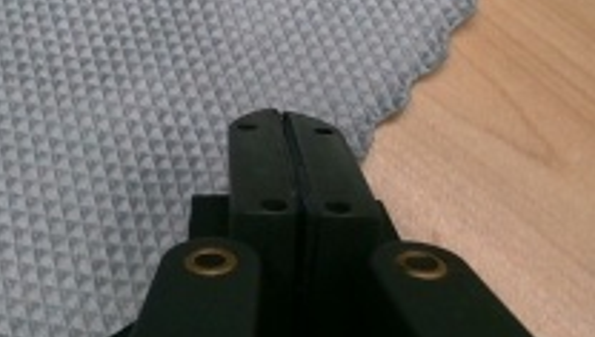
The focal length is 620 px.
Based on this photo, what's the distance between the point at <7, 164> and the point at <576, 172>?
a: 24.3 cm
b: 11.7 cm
b
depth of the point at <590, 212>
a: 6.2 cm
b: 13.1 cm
b
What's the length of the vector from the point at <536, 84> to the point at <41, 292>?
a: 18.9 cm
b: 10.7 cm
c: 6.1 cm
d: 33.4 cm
b
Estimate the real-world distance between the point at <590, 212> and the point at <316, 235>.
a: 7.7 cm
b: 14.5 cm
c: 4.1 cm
a
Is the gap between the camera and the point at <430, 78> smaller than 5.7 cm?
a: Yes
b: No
b
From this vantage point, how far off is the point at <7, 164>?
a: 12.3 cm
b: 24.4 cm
a
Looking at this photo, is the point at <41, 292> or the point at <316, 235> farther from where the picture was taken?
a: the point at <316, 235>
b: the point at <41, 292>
b
